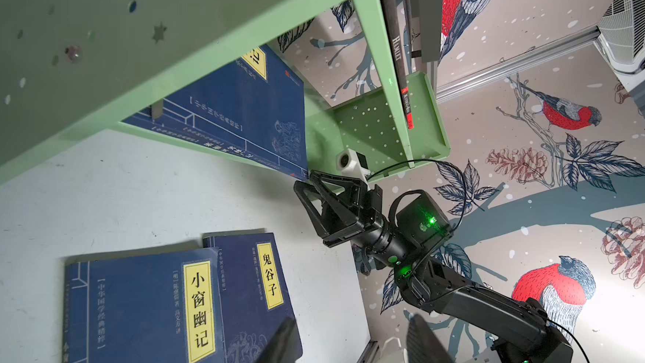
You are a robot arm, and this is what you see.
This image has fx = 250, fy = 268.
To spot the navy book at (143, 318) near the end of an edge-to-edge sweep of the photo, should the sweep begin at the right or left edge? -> right
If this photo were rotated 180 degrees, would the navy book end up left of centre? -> no
